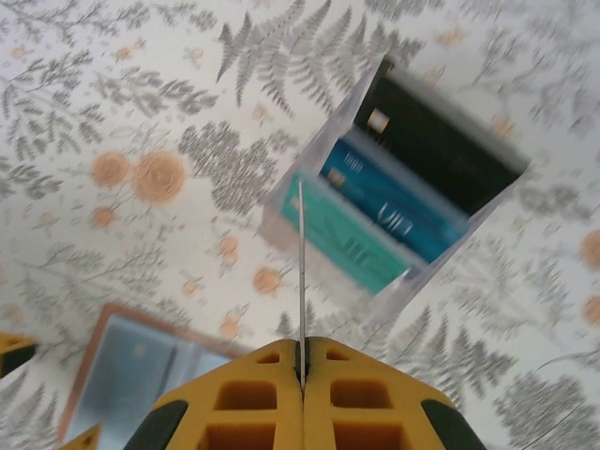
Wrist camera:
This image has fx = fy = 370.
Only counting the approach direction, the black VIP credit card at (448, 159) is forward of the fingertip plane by 0.124 m.
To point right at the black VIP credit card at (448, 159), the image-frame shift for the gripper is up.
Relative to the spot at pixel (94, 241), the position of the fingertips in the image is lower.
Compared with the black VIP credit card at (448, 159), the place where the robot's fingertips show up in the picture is lower.
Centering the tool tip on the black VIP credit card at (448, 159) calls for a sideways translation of 0.079 m to the right.
